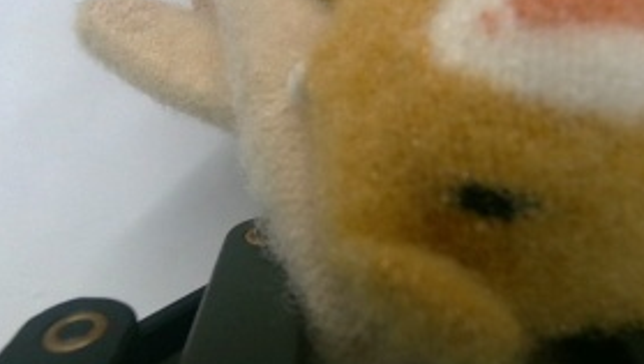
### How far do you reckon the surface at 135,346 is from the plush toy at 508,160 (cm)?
5.4

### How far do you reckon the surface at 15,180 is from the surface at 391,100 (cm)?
14.9

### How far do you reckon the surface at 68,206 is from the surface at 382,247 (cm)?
13.2

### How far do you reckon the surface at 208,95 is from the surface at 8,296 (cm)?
10.4

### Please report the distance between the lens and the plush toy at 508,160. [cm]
5.4

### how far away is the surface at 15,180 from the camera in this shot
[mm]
166

